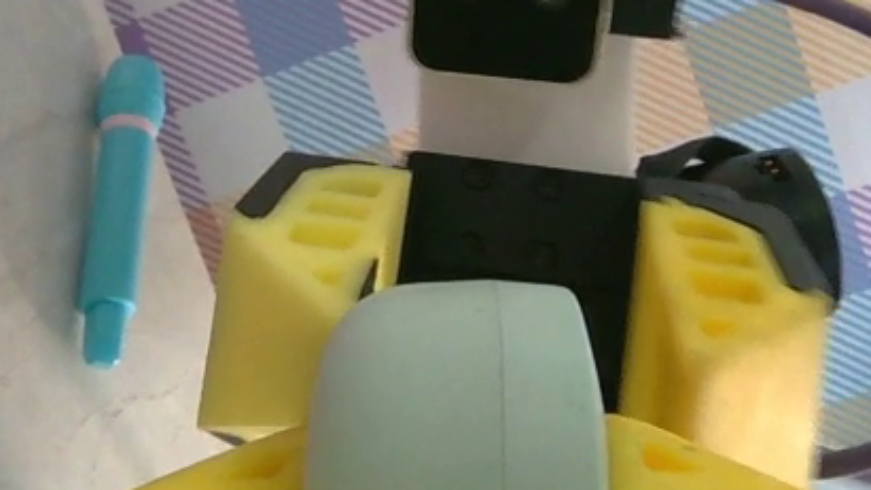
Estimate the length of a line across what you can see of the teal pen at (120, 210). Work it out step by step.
Physical span ≈ 3.2 cm
Endpoints: (91, 208), (144, 213)
Apparent span = sqrt((144 - 91)^2 + (213 - 208)^2) = 53 px
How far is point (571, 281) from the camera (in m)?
0.177
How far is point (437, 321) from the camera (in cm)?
7.4
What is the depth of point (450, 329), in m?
0.073
